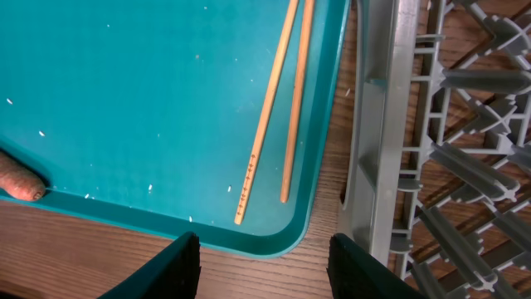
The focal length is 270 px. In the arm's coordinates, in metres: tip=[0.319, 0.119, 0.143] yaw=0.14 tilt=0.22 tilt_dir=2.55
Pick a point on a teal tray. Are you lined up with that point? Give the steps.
Teal tray: pixel (135, 75)
Going straight down, the gripper lands at: (291, 142)
Offset right in the picture ~ -0.144 m
Offset up in the picture ~ 0.056 m
Picture right, in the arm's axes = (cos(yaw), sin(yaw)) = (cos(0.14), sin(0.14)) = (0.990, 0.140)
Picture up, in the arm's axes = (-sin(yaw), cos(yaw)) = (-0.140, 0.990)
Move = offset right * picture right + offset up * picture up = -0.144 * (0.990, 0.140) + 0.056 * (-0.140, 0.990) = (-0.150, 0.035) m
Goal = tip + move = (0.319, 0.119) + (-0.150, 0.035) = (0.169, 0.154) m
Length of the move = sqrt((-0.150)**2 + 0.035**2) = 0.154 m
Lined up (within 0.02 m)? 0.154 >= 0.02, so no
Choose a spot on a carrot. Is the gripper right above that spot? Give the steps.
Carrot: pixel (21, 183)
Going straight down, the gripper lands at: (291, 142)
Offset right in the picture ~ -0.277 m
Offset up in the picture ~ -0.053 m
Picture right, in the arm's axes = (cos(yaw), sin(yaw)) = (cos(0.14), sin(0.14)) = (0.990, 0.140)
Picture up, in the arm's axes = (-sin(yaw), cos(yaw)) = (-0.140, 0.990)
Move = offset right * picture right + offset up * picture up = -0.277 * (0.990, 0.140) + (-0.053) * (-0.140, 0.990) = (-0.267, -0.091) m
Goal = tip + move = (0.319, 0.119) + (-0.267, -0.091) = (0.052, 0.028) m
Length of the move = sqrt((-0.267)**2 + (-0.091)**2) = 0.282 m
Lined up (within 0.02 m)? 0.282 >= 0.02, so no
